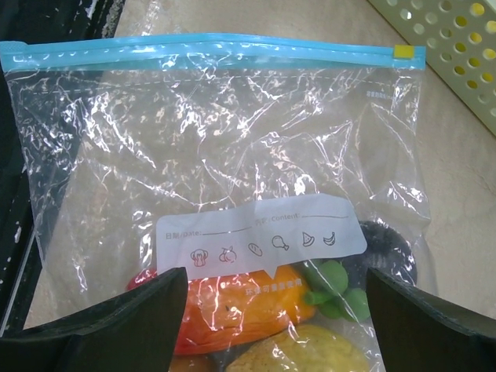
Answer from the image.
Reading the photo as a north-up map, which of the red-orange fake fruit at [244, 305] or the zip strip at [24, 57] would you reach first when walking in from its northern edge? The zip strip
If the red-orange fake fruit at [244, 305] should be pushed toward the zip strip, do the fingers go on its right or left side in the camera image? Right
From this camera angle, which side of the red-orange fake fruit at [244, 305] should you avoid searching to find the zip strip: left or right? Right
